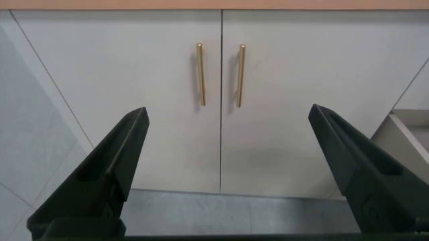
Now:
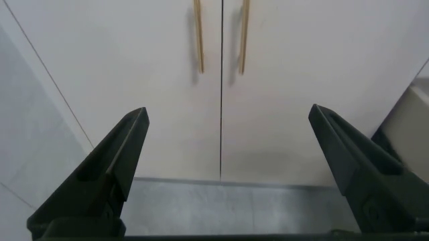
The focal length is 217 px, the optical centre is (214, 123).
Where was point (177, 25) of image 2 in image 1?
[181, 66]
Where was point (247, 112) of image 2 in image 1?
[244, 135]
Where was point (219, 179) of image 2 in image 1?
[219, 190]
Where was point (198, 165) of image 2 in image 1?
[200, 179]
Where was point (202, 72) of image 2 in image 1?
[203, 105]
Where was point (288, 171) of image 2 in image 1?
[283, 185]
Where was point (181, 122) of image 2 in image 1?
[185, 143]
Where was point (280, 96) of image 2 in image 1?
[274, 122]
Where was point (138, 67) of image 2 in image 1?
[146, 99]
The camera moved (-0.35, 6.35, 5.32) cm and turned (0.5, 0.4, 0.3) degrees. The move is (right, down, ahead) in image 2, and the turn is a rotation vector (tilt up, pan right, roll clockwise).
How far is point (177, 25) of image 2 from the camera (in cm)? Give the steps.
Same point in image 1: (181, 66)
Lens distortion: small
Corrected for the turn = (181, 66) rotated by (-0.5, -0.4, -0.3) degrees = (179, 68)
Shift in y = 68 - 25 = 43 px
Pixels from centre = 68 - 123 = -55 px
Depth = (focal length · move down - pixels from centre · move ahead) / shift = (217 · 6.35 - (-55) · 5.32) / 43 = (1377.95 - (-292.6)) / 43 = 1670.55 / 43 = 38.9 cm
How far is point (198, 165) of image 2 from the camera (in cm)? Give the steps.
Same point in image 1: (200, 179)
Lens distortion: small
Corrected for the turn = (200, 179) rotated by (-0.5, -0.4, -0.3) degrees = (199, 181)
Shift in y = 181 - 165 = 16 px
Pixels from centre = 181 - 123 = 58 px
Depth = (focal length · move down - pixels from centre · move ahead) / shift = (217 · 6.35 - 58 · 5.32) / 16 = (1377.95 - 308.56) / 16 = 1069.39 / 16 = 66.8 cm
